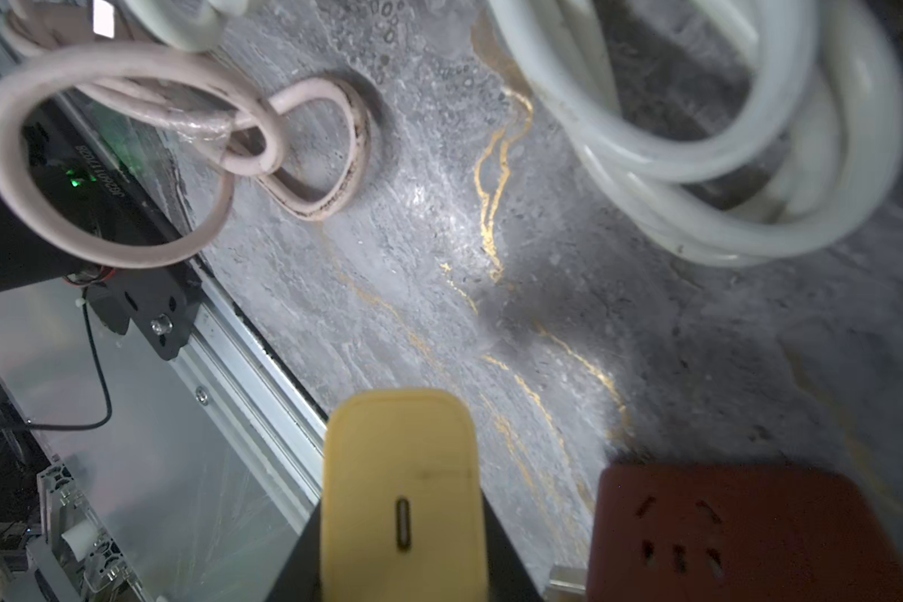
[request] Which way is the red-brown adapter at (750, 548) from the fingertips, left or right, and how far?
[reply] Right by 7.8 cm.
